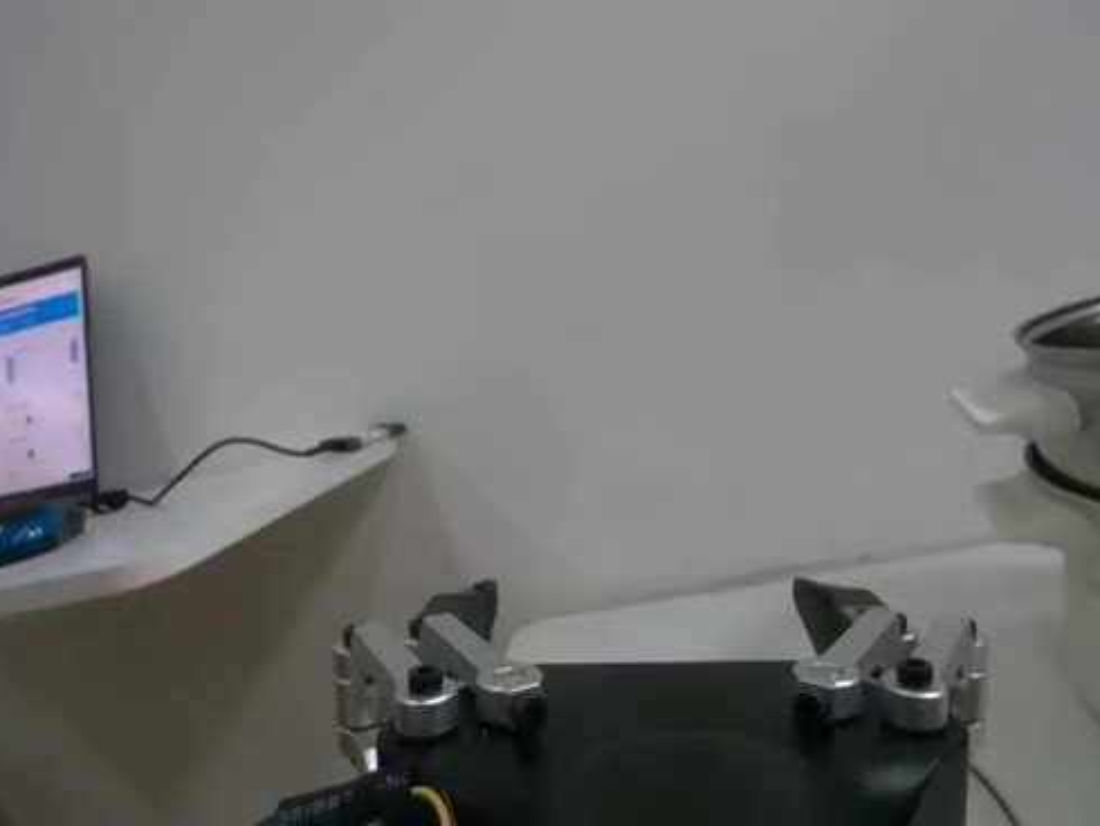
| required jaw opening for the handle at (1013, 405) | 6 centimeters |
